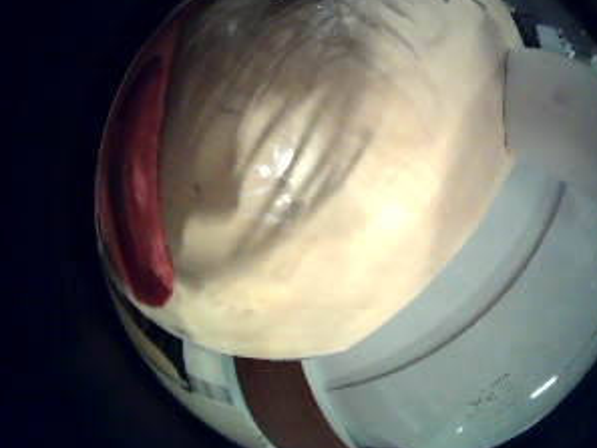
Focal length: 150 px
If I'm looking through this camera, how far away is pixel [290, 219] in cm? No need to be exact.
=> 8 cm, roughly.
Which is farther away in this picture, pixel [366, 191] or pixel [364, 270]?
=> Looks like pixel [364, 270].
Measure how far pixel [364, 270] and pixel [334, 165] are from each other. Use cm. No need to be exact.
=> roughly 10 cm
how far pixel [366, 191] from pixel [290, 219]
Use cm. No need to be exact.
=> About 5 cm apart.
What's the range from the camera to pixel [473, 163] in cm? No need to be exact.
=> Depth: 6 cm.
